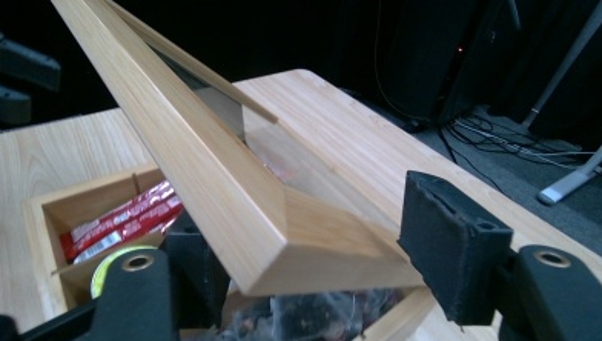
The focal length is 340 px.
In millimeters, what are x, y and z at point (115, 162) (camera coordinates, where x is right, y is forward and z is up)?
(-222, 394, 10)

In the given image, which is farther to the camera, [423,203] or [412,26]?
[412,26]

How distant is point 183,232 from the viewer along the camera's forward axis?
6.9 cm

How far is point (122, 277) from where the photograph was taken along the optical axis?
0.06 metres

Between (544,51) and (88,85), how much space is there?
2211mm

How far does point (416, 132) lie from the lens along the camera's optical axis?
1771 mm

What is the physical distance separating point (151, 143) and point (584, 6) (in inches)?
84.45

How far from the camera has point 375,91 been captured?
1.69 meters

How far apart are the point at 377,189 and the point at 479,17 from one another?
1280 millimetres

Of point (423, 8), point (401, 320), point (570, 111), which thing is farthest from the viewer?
point (570, 111)

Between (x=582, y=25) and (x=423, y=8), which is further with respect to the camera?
(x=582, y=25)

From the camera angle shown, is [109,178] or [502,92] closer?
[109,178]

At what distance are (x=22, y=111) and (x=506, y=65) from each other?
2159 millimetres

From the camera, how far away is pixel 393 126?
0.53 meters

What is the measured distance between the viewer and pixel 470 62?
150.8cm

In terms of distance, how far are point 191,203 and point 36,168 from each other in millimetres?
415

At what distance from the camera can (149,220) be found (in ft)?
0.86

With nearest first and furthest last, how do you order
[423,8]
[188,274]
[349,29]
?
1. [188,274]
2. [423,8]
3. [349,29]

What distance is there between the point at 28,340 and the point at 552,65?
225.2 cm

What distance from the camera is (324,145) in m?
0.47

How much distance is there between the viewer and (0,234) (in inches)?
11.92

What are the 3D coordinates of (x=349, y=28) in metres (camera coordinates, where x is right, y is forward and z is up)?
(0.217, 1.500, 0.637)

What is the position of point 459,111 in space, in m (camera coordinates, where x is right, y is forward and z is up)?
(0.856, 1.815, 0.319)
